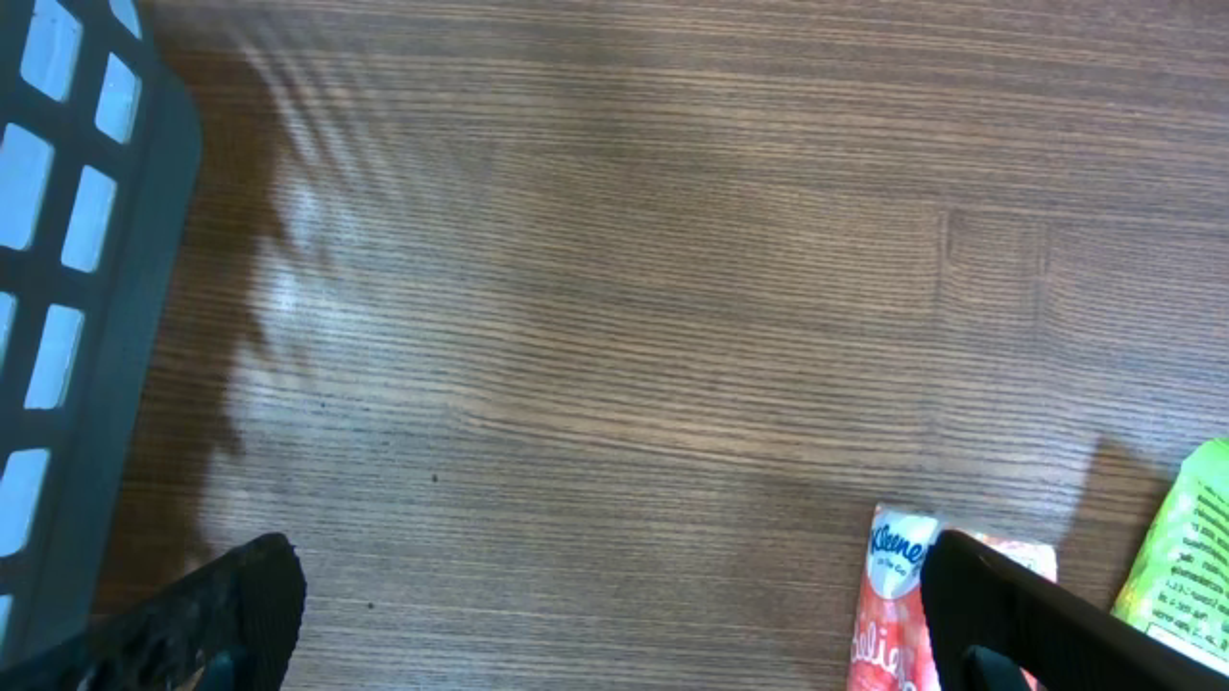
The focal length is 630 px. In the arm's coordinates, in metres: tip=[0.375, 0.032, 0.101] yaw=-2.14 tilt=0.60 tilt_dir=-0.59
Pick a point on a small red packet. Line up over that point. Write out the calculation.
Small red packet: at (890, 653)
Going straight down, the gripper lands at: (611, 498)
Error right in the picture ~ 0.079 m
Error up in the picture ~ -0.041 m
Picture right, in the arm's axes = (cos(yaw), sin(yaw)) = (cos(-2.14), sin(-2.14)) = (-0.539, -0.842)
Picture up, in the arm's axes = (-sin(yaw), cos(yaw)) = (0.842, -0.539)
Move = error right * picture right + error up * picture up = 0.079 * (-0.539, -0.842) + (-0.041) * (0.842, -0.539) = (-0.077, -0.044) m
Target = tip + move = (0.375, 0.032) + (-0.077, -0.044) = (0.298, -0.012) m
Distance to move = sqrt((-0.077)**2 + (-0.044)**2) = 0.089 m
Already lined up (within 0.02 m)? 0.089 >= 0.02, so no
